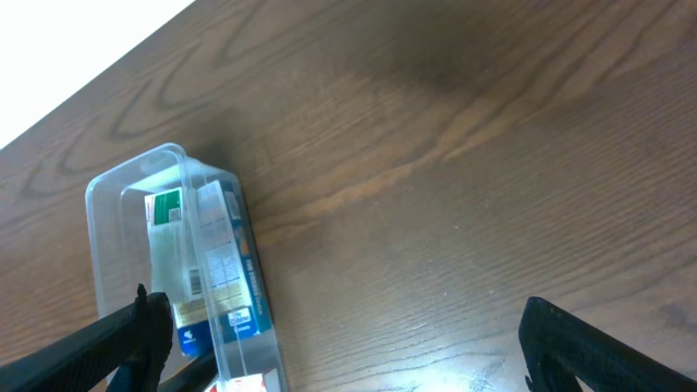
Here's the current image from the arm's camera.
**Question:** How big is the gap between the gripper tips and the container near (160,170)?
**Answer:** 34.6 centimeters

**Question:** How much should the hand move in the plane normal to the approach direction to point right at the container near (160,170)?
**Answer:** left: 19.8 centimeters, then down: 6.1 centimeters

